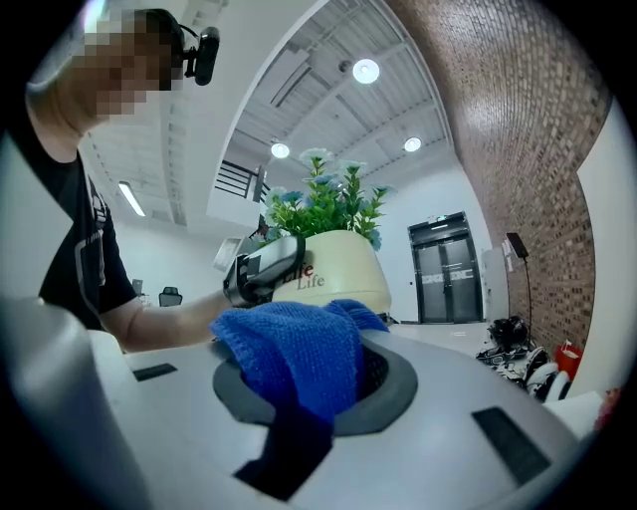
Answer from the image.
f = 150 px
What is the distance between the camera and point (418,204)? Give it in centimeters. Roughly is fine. 453
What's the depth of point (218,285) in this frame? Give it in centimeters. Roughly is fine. 352
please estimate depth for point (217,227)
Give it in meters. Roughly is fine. 3.00
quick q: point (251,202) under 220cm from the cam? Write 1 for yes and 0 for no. 0
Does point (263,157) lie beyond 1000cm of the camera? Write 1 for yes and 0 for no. 0
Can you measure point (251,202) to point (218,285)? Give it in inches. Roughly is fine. 92
